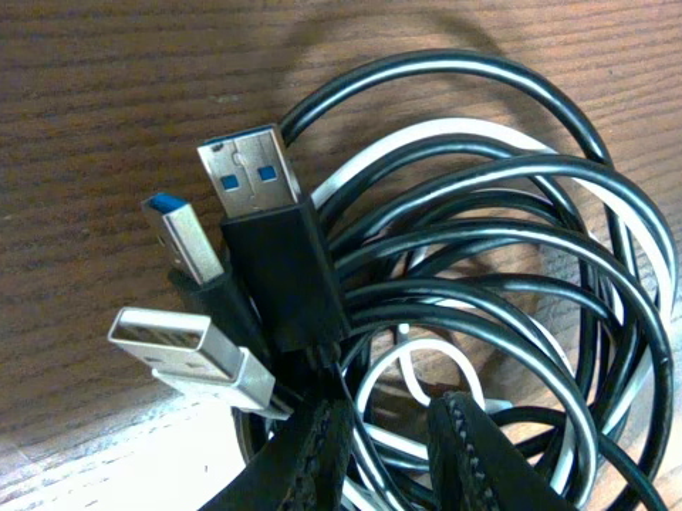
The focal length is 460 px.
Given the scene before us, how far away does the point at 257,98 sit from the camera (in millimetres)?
99

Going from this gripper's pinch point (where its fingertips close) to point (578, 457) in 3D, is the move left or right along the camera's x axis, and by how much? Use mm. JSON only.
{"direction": "right", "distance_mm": 49}

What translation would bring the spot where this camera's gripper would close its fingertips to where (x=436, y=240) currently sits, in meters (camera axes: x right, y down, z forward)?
(0.012, -0.037, 0.004)

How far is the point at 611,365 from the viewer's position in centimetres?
12.0

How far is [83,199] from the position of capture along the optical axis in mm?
91

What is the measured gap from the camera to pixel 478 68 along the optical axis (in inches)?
3.92

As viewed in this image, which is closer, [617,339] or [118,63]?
[118,63]

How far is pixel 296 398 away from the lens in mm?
92

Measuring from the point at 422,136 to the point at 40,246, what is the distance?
7.9cm

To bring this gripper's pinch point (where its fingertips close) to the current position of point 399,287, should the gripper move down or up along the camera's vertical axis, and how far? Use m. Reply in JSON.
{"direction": "up", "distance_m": 0.027}

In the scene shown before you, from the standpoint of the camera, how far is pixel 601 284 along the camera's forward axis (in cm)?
11.9

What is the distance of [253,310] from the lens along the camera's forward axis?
0.083 m

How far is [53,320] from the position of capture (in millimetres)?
94

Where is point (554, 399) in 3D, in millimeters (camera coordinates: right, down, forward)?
(73, 49, 151)

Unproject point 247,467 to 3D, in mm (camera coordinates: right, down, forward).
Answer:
(-13, 29, 65)

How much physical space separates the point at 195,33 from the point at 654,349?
12.9cm

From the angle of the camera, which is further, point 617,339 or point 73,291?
point 617,339

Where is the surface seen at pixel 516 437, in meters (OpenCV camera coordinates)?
(0.058, 0.060, 0.146)

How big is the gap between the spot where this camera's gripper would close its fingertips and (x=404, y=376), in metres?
0.028

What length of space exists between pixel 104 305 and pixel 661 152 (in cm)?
17.5

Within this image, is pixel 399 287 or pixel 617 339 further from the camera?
pixel 617 339

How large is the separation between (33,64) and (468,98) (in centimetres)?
9.3

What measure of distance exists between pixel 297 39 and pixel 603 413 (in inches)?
4.72

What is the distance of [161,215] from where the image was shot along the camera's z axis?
0.069 metres

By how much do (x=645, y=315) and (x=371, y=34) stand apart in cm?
9.5
